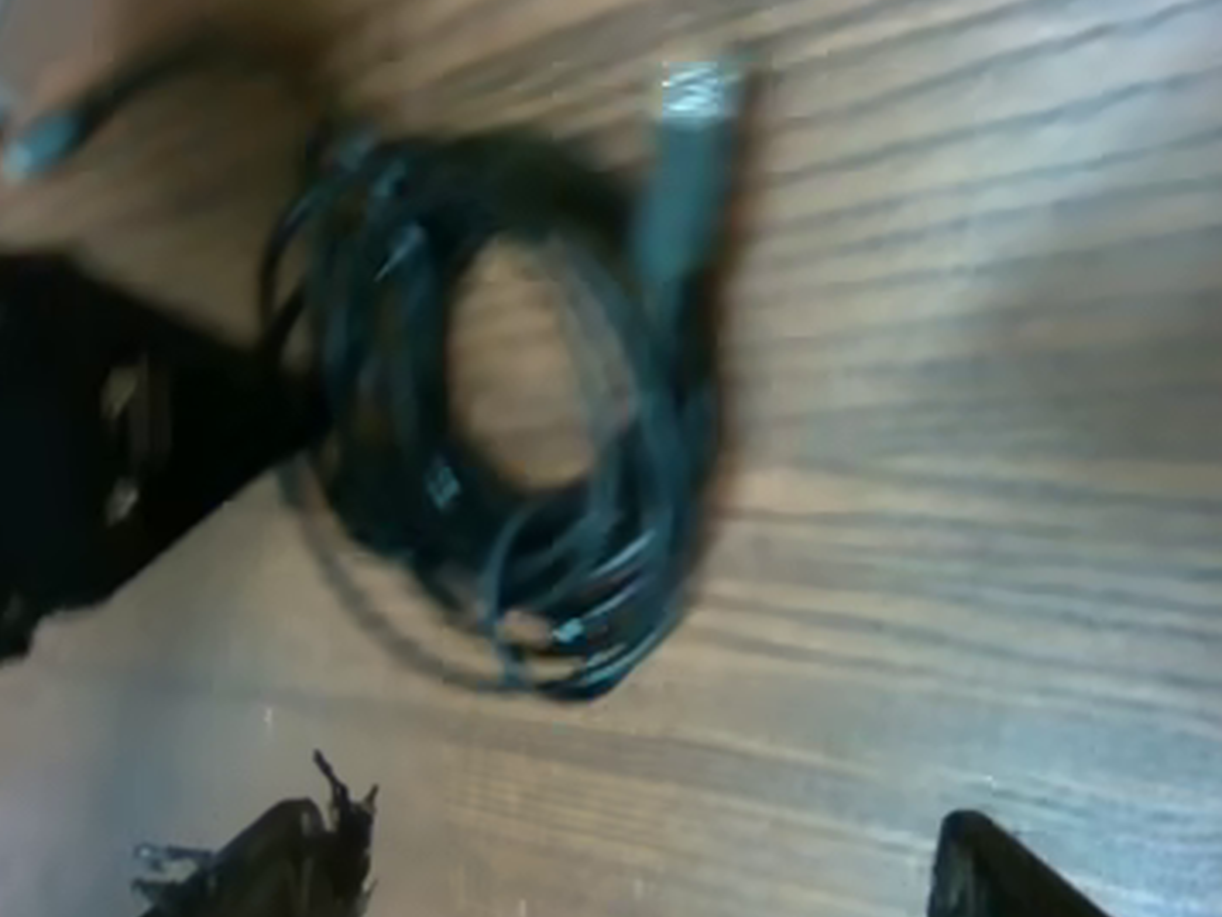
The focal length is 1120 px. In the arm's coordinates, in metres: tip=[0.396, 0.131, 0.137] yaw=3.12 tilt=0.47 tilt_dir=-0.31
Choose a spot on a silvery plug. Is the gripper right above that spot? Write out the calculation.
Silvery plug: pixel (691, 139)
Where the gripper would land: (979, 442)
Gap right in the picture: about -0.062 m
Gap up in the picture: about 0.057 m
Picture right, in the arm's axes = (cos(yaw), sin(yaw)) = (cos(3.12), sin(3.12)) = (-1.000, 0.022)
Picture up, in the arm's axes = (-sin(yaw), cos(yaw)) = (-0.022, -1.000)
Move = gap right * picture right + gap up * picture up = -0.062 * (-1.000, 0.022) + 0.057 * (-0.022, -1.000) = (0.061, -0.058) m
New position = tip + move = (0.396, 0.131) + (0.061, -0.058) = (0.457, 0.073) m
Distance to move = sqrt(0.061^2 + (-0.058)^2) = 0.084 m
Lined up (within 0.02 m)? 0.084 >= 0.02, so no
